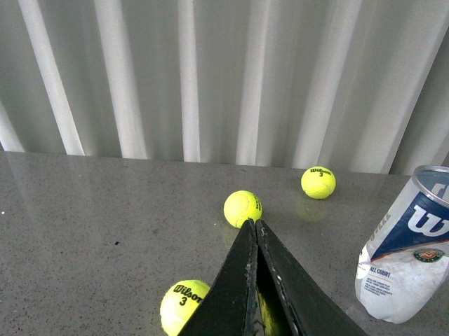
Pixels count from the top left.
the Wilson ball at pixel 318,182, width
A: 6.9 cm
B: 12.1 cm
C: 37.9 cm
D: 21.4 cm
A: 6.9 cm
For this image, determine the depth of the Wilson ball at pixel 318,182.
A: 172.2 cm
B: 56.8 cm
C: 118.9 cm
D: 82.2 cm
B: 56.8 cm
